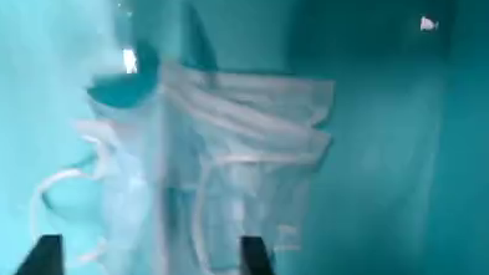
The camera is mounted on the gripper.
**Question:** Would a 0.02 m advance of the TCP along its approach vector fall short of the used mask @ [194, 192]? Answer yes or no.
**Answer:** Yes.

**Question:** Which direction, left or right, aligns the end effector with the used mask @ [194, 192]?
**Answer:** The used mask @ [194, 192]? right.

